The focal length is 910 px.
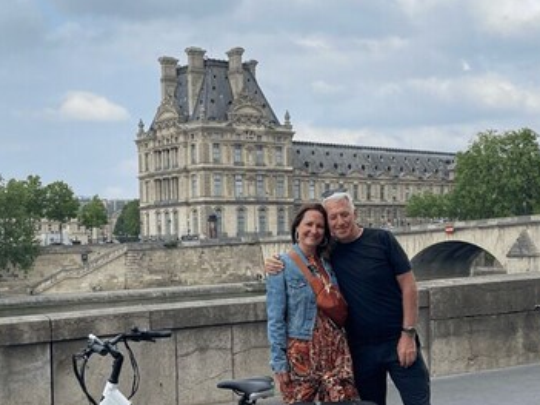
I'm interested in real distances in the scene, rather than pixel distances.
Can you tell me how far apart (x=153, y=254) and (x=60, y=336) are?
68.1 meters

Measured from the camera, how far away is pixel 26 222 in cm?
6978

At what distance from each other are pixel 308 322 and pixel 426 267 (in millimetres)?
65058

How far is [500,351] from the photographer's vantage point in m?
9.22

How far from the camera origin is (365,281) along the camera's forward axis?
4667mm

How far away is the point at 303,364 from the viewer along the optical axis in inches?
181

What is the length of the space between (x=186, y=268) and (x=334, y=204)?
73389mm

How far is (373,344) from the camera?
4.71 metres

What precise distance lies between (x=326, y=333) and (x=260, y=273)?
243 feet

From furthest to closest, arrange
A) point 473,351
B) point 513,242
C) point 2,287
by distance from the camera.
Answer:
point 2,287
point 513,242
point 473,351

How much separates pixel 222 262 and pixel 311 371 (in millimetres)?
75366

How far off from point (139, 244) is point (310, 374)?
236 feet

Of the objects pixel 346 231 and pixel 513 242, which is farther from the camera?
pixel 513 242

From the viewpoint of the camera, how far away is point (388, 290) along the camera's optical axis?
4.68 metres

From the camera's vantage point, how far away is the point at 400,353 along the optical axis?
15.1 ft

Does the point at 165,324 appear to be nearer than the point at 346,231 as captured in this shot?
No

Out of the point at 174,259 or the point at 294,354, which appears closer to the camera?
the point at 294,354

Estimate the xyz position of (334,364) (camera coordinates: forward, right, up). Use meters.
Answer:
(4.63, 0.33, -0.83)

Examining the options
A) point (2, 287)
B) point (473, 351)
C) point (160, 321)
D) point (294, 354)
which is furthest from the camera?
point (2, 287)

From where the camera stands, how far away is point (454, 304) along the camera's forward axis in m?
8.98

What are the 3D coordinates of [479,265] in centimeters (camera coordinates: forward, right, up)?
(7514, 1720, -522)

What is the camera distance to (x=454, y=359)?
8.94 meters

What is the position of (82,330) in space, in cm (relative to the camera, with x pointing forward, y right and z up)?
(720, -150, -102)
